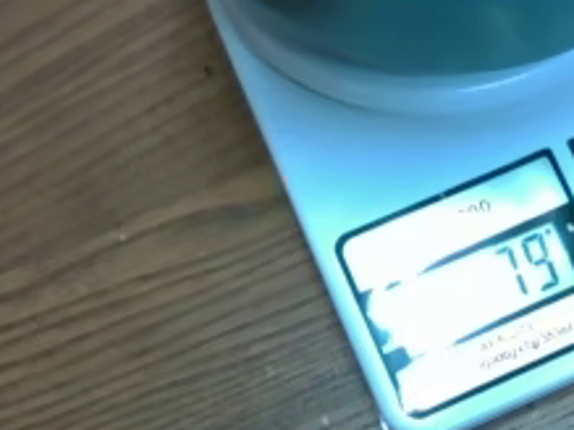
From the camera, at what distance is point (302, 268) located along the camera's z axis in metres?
0.262

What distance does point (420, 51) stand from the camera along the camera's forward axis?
0.677ft

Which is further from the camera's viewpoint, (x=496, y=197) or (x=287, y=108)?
(x=287, y=108)

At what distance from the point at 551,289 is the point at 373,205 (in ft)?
0.182

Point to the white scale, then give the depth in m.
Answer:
(483, 339), 0.225 m

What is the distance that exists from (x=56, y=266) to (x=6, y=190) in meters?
0.033

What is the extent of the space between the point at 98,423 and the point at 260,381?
48 mm

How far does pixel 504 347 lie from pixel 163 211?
11.6cm

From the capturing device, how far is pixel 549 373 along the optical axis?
21.9 cm

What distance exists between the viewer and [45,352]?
269 millimetres

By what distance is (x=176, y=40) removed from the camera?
304 mm

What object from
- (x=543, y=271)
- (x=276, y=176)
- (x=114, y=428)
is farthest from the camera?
(x=276, y=176)

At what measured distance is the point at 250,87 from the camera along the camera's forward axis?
0.265m

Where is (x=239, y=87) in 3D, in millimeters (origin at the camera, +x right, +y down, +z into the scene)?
(-14, -41, 292)

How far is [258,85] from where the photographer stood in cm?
26.5

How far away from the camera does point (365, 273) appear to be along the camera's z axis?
0.237 m

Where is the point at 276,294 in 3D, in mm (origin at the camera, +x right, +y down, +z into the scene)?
(-2, 24, 261)
